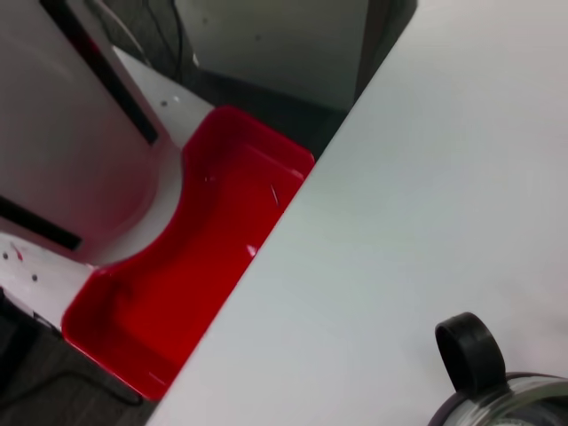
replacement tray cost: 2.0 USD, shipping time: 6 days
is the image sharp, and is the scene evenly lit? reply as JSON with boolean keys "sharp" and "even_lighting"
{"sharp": false, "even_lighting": false}
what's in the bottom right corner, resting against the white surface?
a round clear-and-metal item with a black loop
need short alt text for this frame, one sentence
A red open tray with a curved side sits beside a plain white surface, seen from above.
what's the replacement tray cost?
2.0 USD
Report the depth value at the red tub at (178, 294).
0.736 m.
